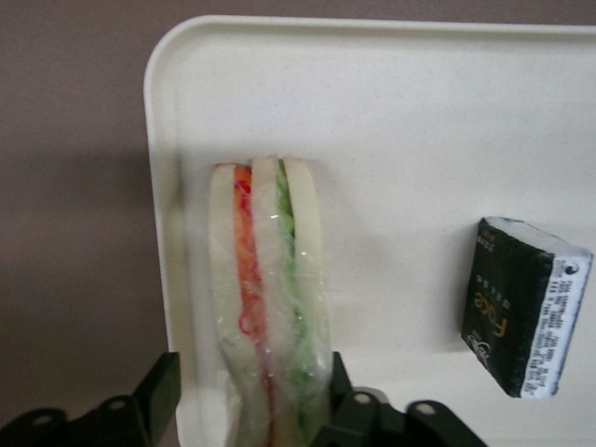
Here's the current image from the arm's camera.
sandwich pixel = (265, 318)
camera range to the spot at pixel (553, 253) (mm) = 151
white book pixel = No white book in view
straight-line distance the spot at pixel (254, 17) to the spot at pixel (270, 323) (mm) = 135
